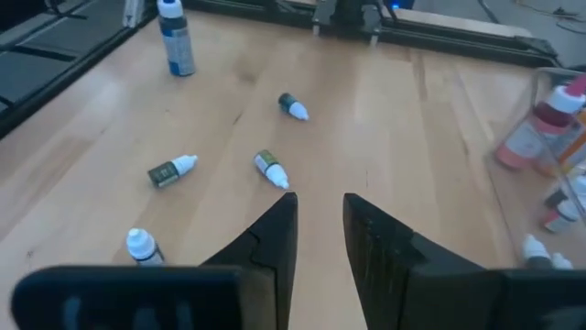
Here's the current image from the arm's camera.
Along the image's vertical axis, the bottle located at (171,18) is displaced from the white cap located at (141,246) in this direction: up.
The gripper backs away from the bottle by moving to the right.
toward the bottle, the camera-relative depth direction for the white cap located at (141,246): farther
The gripper lines up with the white cap located at (141,246) by moving to the left.
